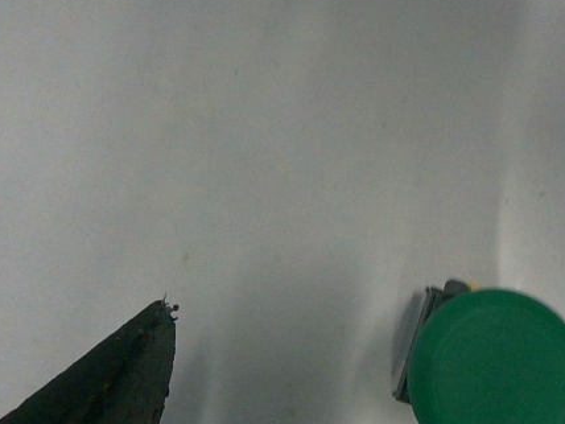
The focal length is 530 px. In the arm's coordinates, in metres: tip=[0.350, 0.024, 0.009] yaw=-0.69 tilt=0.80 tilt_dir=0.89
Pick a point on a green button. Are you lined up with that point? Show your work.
Green button: at (499, 382)
Going straight down, the gripper lands at: (370, 334)
Error right in the image ≈ 0.022 m
Error up in the image ≈ -0.011 m
Image right, in the arm's axes = (cos(yaw), sin(yaw)) = (cos(-0.69), sin(-0.69)) = (0.771, -0.637)
Image up, in the arm's axes = (-sin(yaw), cos(yaw)) = (0.637, 0.771)
Move = error right * image right + error up * image up = 0.022 * (0.771, -0.637) + (-0.011) * (0.637, 0.771) = (0.010, -0.022) m
Goal = tip + move = (0.350, 0.024) + (0.010, -0.022) = (0.360, 0.002) m
Distance to move = sqrt(0.010^2 + (-0.022)^2) = 0.024 m
Lined up (within 0.02 m)? 0.024 >= 0.02, so no
